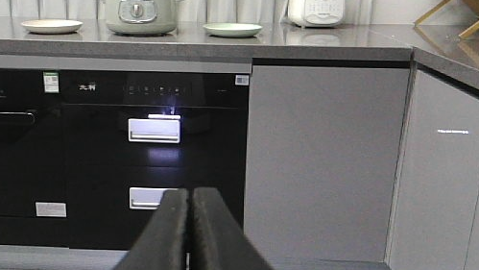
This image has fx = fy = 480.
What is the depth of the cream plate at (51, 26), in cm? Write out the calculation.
Physical size: about 18.1 cm
Edge pixels: (23, 26), (81, 26)
Size in the image = 81 - 23 = 58 px
Distance = focal length * physical size / size in the image = 480 * 18.1 / 58 = 149.8 cm
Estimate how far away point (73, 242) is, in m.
1.634
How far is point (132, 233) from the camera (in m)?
1.614
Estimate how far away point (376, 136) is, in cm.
147.0
